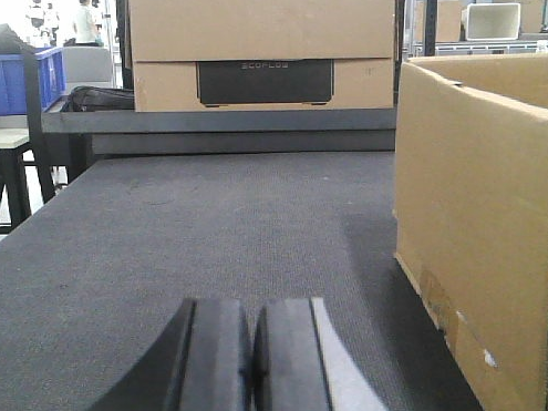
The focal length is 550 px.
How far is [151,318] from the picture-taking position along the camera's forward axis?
0.461 m

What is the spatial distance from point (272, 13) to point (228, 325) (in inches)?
36.79

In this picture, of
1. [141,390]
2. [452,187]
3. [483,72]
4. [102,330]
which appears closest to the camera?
[141,390]

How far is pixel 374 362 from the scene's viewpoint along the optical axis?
40.4cm

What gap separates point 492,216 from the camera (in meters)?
0.311

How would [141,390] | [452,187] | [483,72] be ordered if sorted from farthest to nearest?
[483,72]
[452,187]
[141,390]

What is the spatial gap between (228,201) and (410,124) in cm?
33.8

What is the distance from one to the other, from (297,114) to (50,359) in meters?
0.679

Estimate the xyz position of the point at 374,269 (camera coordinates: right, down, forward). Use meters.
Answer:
(0.098, 0.062, 0.546)

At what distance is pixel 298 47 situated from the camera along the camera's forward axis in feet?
3.204

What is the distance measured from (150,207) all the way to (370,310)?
0.373 metres

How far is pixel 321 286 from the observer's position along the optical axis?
1.688 feet

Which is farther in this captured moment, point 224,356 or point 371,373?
point 371,373

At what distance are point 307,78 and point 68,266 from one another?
59.4 centimetres

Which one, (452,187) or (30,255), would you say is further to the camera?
(30,255)

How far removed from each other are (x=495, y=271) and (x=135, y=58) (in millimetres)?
797

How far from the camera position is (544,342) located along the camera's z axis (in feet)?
0.871

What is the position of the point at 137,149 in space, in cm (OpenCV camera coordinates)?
(-25.2, -10.5, 100.0)

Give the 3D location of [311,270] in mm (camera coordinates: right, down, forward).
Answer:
(37, 64, 546)

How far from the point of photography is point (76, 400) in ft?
1.195

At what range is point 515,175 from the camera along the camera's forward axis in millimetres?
280

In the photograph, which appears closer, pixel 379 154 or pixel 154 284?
pixel 154 284

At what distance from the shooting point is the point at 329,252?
59.0cm
